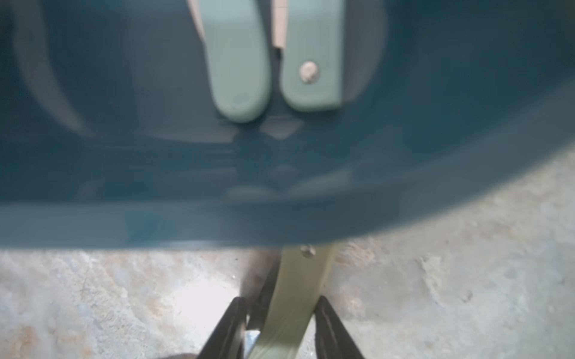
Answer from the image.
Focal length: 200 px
Fingers up or down in cam image for the olive-green knife at (x=299, y=294) = up
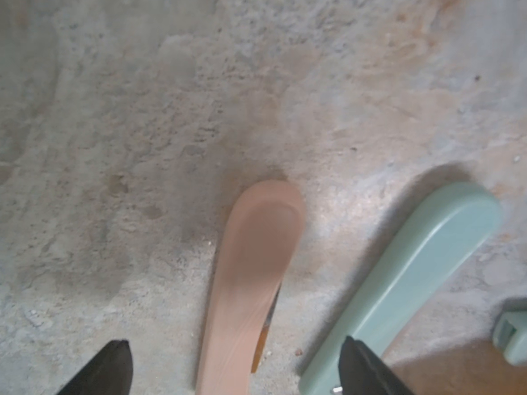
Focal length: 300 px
Fingers up or down in cam image for the teal knife = up
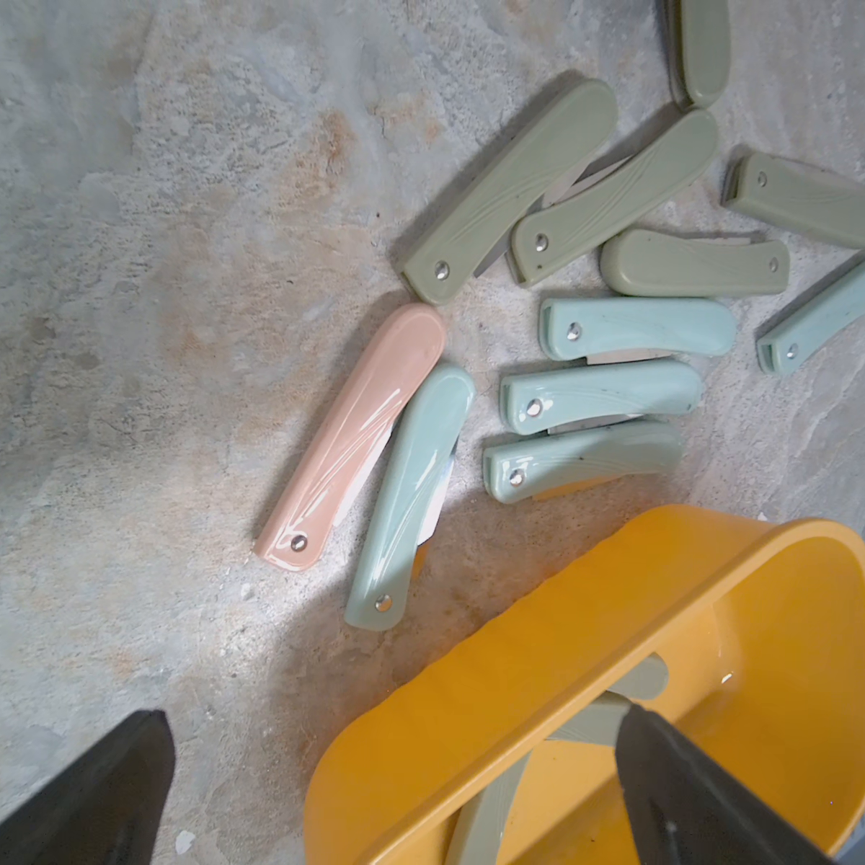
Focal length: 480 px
Fingers up or down in cam image for the pink knife at (x=353, y=434) = up
